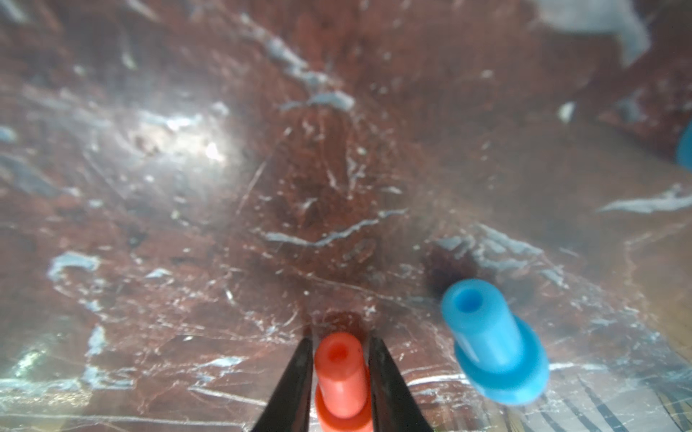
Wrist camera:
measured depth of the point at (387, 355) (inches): 3.2
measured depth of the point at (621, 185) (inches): 2.4
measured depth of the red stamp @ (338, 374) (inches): 3.3
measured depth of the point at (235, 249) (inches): 2.6
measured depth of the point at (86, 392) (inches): 4.3
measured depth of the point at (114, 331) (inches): 3.3
